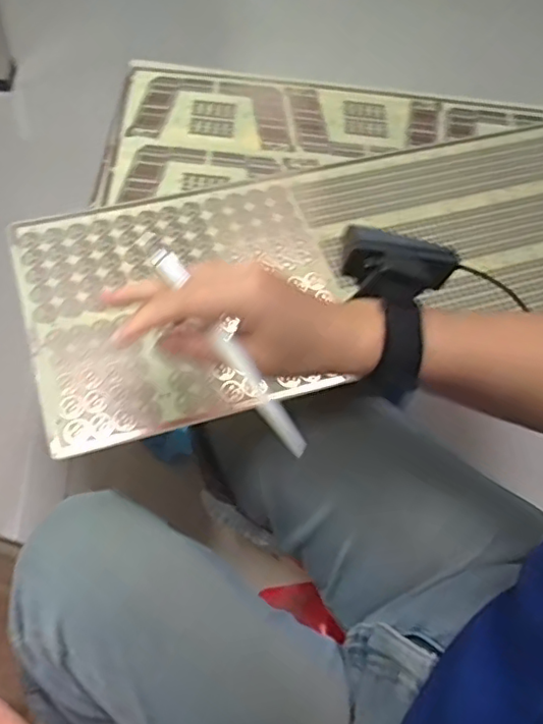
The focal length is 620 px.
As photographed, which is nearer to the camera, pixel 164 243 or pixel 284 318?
pixel 284 318

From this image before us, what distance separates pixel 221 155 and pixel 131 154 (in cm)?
9.0

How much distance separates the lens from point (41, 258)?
1.699 ft

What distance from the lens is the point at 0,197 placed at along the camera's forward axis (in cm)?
130.9

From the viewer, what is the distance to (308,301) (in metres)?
0.376

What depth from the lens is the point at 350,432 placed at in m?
0.542

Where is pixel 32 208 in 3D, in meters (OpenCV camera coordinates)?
(-0.555, -0.358, 1.351)

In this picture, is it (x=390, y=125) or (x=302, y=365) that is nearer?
(x=302, y=365)

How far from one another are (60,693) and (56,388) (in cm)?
22.8

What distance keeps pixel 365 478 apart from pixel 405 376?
0.572 feet

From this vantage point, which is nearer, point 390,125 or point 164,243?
point 164,243

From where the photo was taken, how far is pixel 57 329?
49.1cm

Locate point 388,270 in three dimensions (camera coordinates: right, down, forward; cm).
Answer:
(7.1, -5.8, 38.9)

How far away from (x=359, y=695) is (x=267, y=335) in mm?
286

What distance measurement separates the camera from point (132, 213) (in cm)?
55.6

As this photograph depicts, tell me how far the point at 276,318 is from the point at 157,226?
0.824 ft

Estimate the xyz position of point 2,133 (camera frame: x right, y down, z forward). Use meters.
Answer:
(-0.580, -0.493, 1.238)

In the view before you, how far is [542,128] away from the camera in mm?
687

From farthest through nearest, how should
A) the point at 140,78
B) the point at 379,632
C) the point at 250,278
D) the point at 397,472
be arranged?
the point at 140,78
the point at 397,472
the point at 379,632
the point at 250,278

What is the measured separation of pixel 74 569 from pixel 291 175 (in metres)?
0.405

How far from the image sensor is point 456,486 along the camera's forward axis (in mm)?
544

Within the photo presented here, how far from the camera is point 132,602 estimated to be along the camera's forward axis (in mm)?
440

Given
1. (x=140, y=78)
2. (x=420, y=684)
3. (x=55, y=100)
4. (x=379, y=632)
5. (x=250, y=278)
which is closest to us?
(x=250, y=278)
